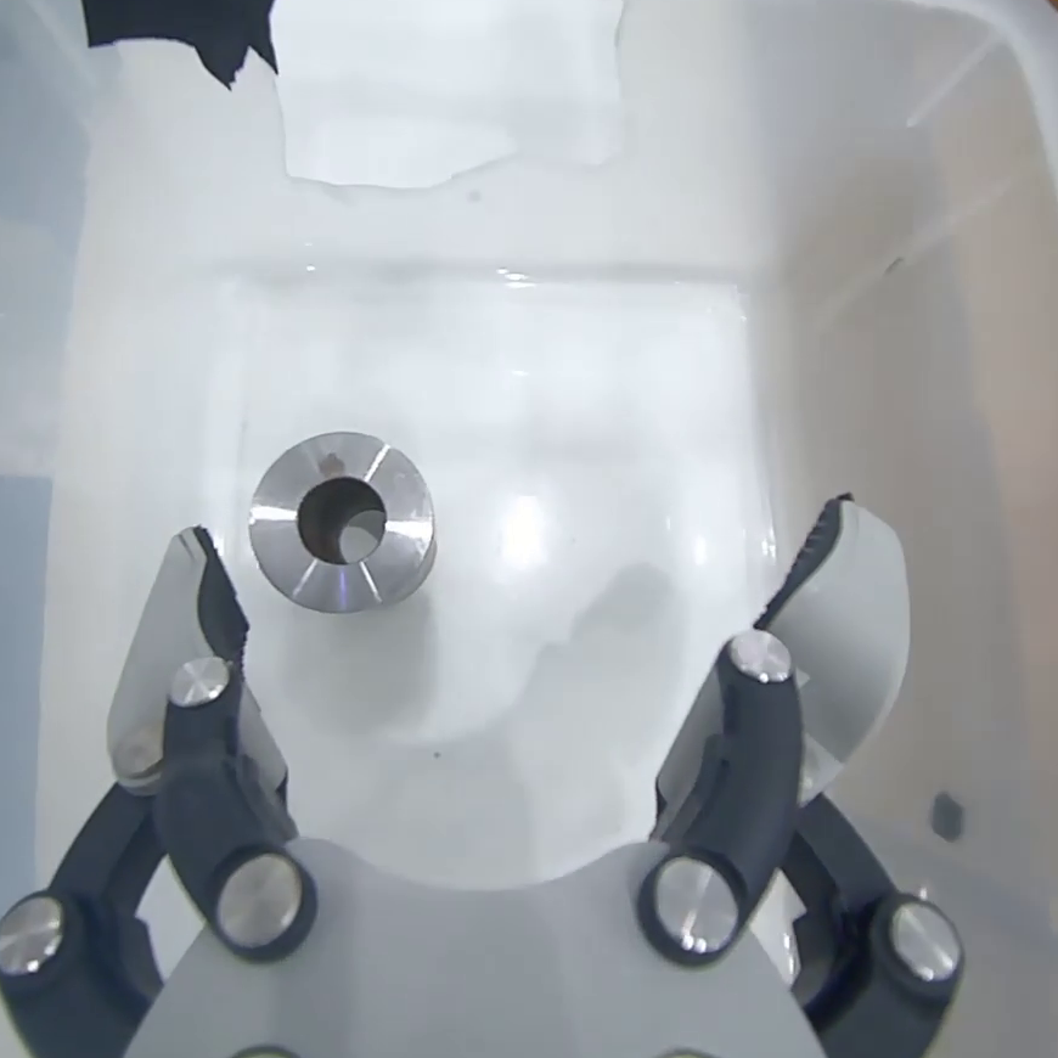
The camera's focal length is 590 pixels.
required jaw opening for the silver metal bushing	37 mm.
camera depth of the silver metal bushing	130 mm.
